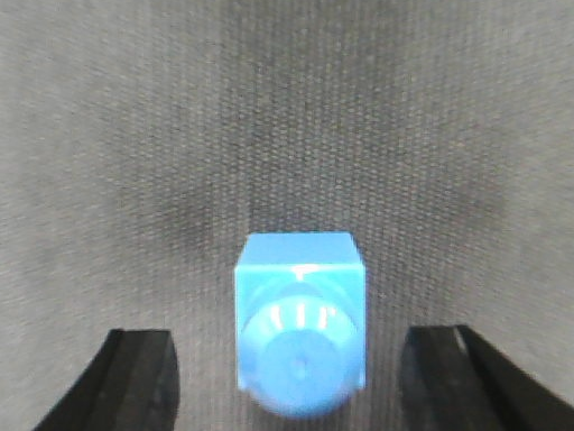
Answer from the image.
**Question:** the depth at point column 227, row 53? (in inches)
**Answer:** About 6.0 inches.

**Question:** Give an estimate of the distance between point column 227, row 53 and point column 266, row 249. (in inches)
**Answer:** Straight line: 2.2 inches.

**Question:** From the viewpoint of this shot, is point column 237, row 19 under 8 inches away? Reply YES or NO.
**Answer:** YES

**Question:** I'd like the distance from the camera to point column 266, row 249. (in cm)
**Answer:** It's about 14.3 centimeters away.

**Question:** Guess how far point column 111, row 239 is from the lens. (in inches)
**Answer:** Its depth is about 6.4 inches.

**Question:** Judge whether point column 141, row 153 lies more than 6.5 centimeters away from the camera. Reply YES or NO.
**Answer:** YES

